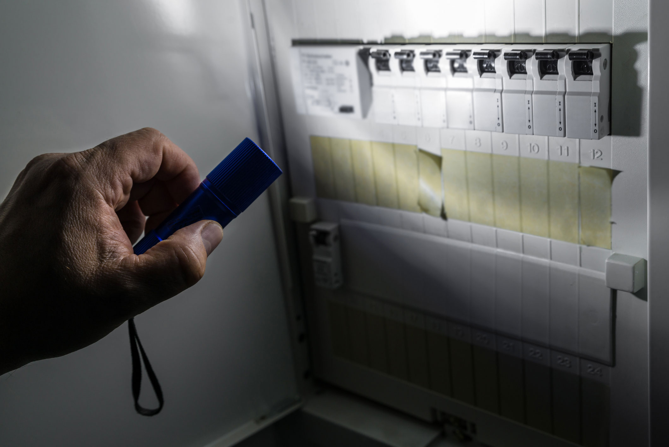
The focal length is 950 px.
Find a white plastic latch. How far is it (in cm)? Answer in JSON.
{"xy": [326, 254], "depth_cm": 72.6}
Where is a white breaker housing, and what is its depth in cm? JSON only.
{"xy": [588, 90], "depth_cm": 53.6}
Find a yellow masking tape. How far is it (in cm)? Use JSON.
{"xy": [563, 201], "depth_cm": 57.8}
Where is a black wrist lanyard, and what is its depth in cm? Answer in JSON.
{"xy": [139, 373], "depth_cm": 59.2}
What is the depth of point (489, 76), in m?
0.57
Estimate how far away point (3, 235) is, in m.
0.48
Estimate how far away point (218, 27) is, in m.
0.67
